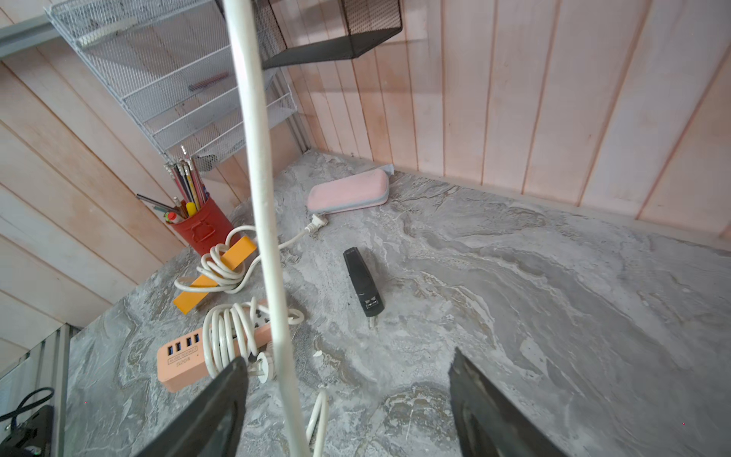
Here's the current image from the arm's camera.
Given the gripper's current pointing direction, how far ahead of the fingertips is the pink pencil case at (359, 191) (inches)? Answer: 16.6 inches in the pointing direction.
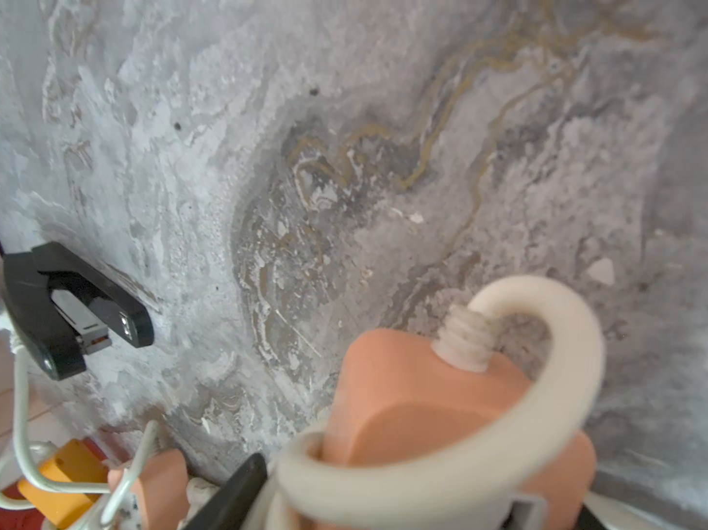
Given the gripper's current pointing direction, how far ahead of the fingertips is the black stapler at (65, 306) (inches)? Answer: 3.8 inches in the pointing direction.
